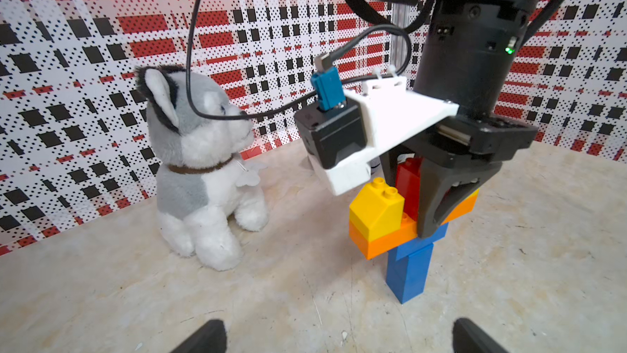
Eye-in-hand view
The along-axis distance from the fingertips to the plush husky at (203, 171) works out to 215 mm.
If you compare the yellow brick at (377, 203) and the red brick at (407, 189), the one nearest the gripper jaws is the yellow brick.
Horizontally, the plush husky at (203, 171) is offset from the gripper to the left.
For the fingers to line up with the orange crossbar at (382, 240), the hand should shift 37 mm right.
